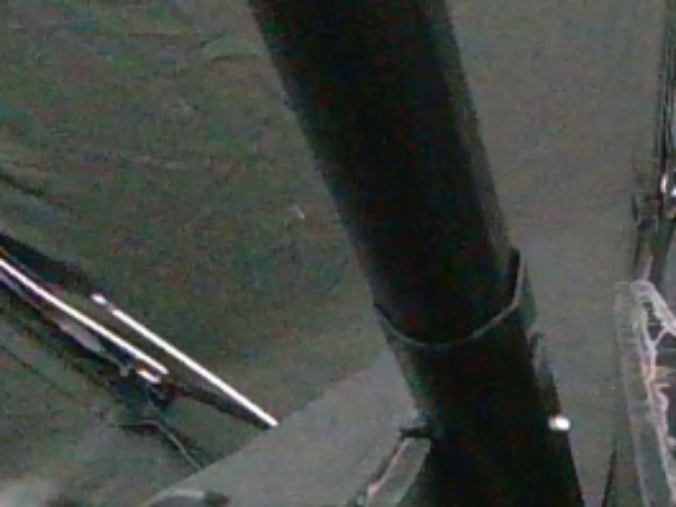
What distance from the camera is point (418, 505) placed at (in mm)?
81

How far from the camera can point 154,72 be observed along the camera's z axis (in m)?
0.378

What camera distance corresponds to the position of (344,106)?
0.068 m

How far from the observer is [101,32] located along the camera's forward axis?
379 mm

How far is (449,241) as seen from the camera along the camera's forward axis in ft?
0.249

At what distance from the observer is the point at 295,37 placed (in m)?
0.066

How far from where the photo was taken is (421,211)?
7.4 cm

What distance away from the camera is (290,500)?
0.080m

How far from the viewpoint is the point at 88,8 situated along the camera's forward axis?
379mm
